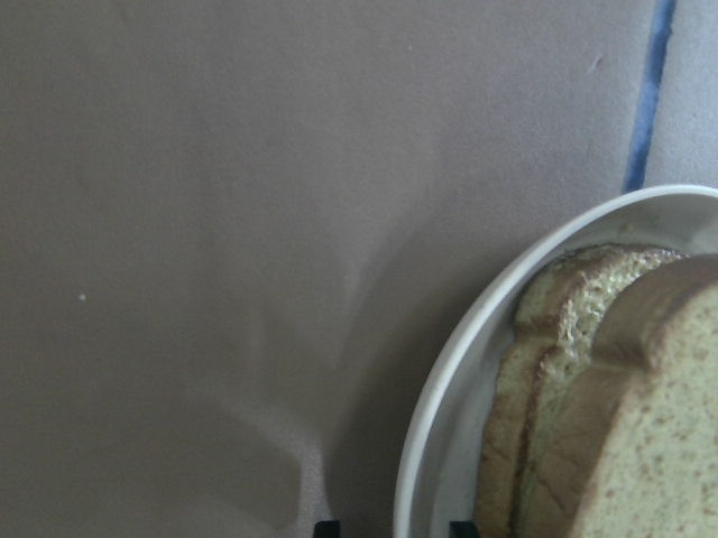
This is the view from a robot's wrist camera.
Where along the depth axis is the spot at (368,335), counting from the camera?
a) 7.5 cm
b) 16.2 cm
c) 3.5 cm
b
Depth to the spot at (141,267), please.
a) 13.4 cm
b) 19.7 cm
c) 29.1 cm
a
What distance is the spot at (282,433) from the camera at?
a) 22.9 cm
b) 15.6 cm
b
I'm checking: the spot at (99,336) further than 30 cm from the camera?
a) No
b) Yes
a
